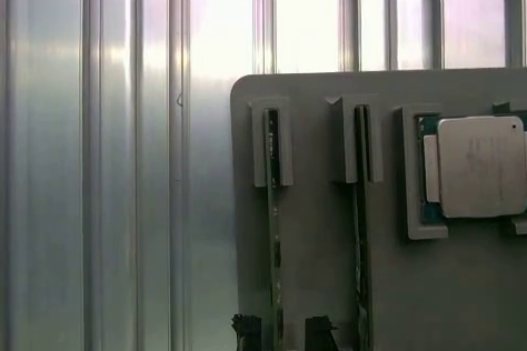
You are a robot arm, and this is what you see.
Q1. For a grab at the centre of this view, which way would the grab be too far relative to the square silver processor, right or left?
A: left
B: right
A1. A

Q2. If this photo were rotated 90 degrees counterclockwise, would the square silver processor end up above or below the ram?
A: above
B: below
A2. A

Q3. With a gradient filter shading the lower part of the frame, which of the square silver processor or the ram receives heavier shading?
A: the square silver processor
B: the ram
A3. B

Q4. A caption banner slides in from one edge of the photo. From which edge, bottom or top, must it come to cover the square silver processor before the ram?
A: top
B: bottom
A4. A

